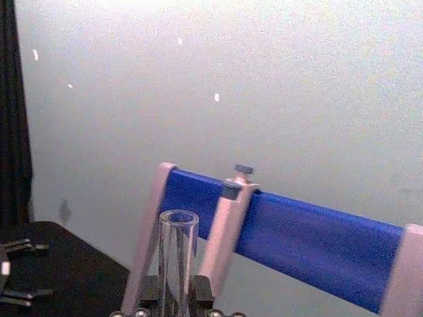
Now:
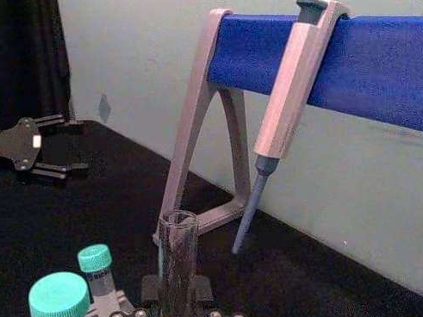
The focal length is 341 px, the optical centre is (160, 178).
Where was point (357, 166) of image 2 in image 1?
[283, 288]
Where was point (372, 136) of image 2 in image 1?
hidden
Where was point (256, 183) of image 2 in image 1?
hidden
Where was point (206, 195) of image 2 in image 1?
hidden
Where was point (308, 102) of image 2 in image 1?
[235, 251]
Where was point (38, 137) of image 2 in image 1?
[7, 264]
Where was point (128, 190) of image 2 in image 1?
[86, 302]
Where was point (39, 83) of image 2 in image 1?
[1, 184]
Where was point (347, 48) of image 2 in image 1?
[259, 216]
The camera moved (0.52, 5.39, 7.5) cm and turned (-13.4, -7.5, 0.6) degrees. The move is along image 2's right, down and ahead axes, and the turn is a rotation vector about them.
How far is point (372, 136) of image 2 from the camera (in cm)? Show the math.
In image 1: hidden, so can't triangulate
Depth by eye ≈ 36.0 cm
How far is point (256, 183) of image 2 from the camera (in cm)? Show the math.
In image 1: hidden, so can't triangulate
Depth by eye ≈ 29.4 cm
